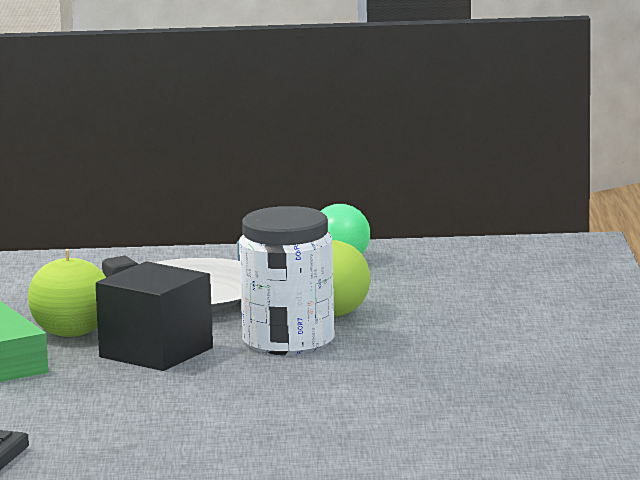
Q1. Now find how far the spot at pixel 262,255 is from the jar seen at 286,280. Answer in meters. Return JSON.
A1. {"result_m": 0.03}

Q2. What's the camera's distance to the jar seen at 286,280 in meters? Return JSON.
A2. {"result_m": 2.29}

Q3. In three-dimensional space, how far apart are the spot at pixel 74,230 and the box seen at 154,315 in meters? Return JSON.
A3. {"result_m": 0.74}

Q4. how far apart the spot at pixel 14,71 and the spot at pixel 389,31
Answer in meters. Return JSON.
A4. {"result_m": 0.42}

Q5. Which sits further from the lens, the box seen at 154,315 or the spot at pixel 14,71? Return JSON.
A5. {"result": "spot at pixel 14,71"}

